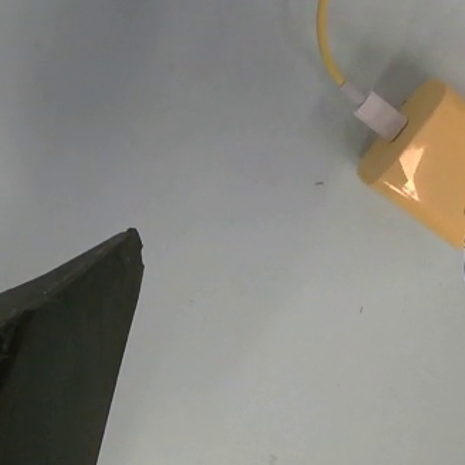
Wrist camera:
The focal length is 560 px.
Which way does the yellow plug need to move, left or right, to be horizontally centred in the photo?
Left.

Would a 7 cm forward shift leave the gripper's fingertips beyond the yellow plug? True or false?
True.

